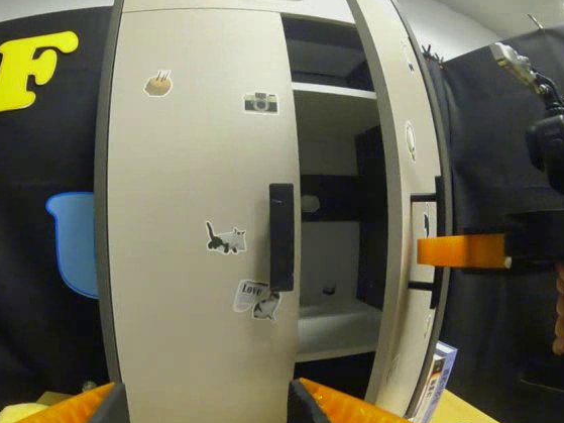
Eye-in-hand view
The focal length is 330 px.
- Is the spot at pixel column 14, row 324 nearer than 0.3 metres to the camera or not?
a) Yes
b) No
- b) No
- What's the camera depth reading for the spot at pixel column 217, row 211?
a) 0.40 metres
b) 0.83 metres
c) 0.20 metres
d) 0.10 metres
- a) 0.40 metres
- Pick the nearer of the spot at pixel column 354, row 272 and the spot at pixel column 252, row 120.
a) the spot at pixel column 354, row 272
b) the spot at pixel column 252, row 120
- b) the spot at pixel column 252, row 120
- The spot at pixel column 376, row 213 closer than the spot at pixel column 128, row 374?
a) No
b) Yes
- a) No
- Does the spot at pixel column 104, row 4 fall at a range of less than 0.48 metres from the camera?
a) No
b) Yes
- a) No
